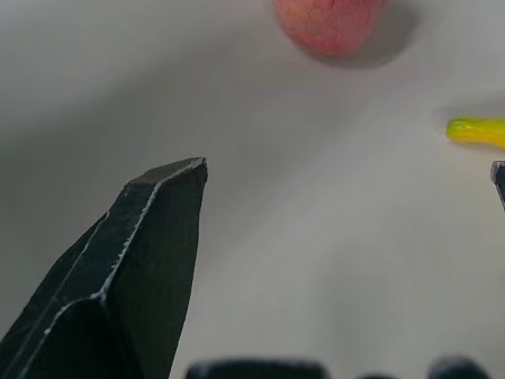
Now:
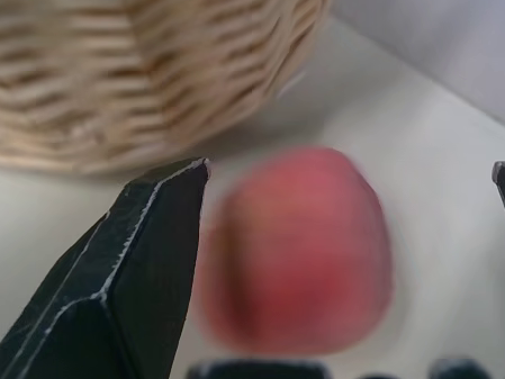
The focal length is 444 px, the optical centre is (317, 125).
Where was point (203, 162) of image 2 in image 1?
on the gripper
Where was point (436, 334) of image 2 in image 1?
[449, 0]
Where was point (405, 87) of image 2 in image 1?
out of view
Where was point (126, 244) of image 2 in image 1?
on the gripper
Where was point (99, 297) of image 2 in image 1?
on the gripper
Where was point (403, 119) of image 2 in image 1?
out of view
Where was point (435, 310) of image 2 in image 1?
out of view
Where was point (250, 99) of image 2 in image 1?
out of view
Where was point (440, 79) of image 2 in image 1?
out of view
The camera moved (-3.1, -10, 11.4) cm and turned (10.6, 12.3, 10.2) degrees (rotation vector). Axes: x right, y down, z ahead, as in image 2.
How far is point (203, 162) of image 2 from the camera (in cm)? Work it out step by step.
Same point in image 1: it moves with the camera, so can't triangulate
Depth by eye ≈ 9.9 cm
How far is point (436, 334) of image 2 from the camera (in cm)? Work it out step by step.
Same point in image 1: (449, 0)
Lens distortion: small
Corrected for the turn = (449, 0) rotated by (-10.6, -12.3, -10.2) degrees = (332, 76)
Disparity in y = 76 - 334 = -258 px
Pixels from centre = 76 - 125 = -49 px
Depth = (focal length · move down - pixels from centre · move ahead) / disparity = (444 · (-10) - (-49) · 11.4) / (-258) = (-4440 - (-558.6)) / (-258) = -3881.4 / (-258) = 15.0 cm
